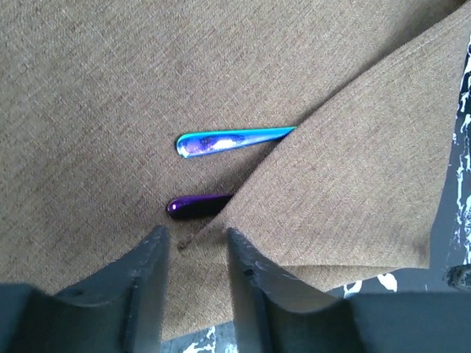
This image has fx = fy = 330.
Estimate the left/right move needed to align the gripper with the blue handle at column 228, row 141. Use a full sentence.

The lateral move that lines the hand up with the blue handle at column 228, row 141 is 14 mm to the right.

nearest to the jaws — the purple handle at column 196, row 207 or the napkin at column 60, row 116? Use a full sentence.

Between the purple handle at column 196, row 207 and the napkin, the closer to the fingers is the purple handle.

Distance from the jaw tips to the blue handle at column 228, row 141 along the approach axis? Use a full sentence.

To be level with the blue handle at column 228, row 141, the gripper must still advance 48 mm.

